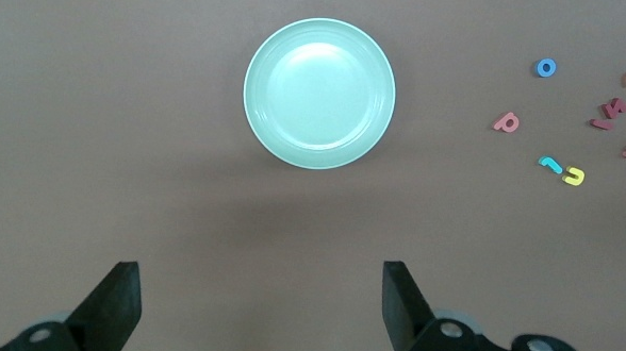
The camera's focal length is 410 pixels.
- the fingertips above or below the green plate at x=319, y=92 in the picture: below
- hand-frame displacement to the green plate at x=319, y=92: right by 5 cm, up by 6 cm, forward by 40 cm
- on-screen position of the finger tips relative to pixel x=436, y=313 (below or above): above
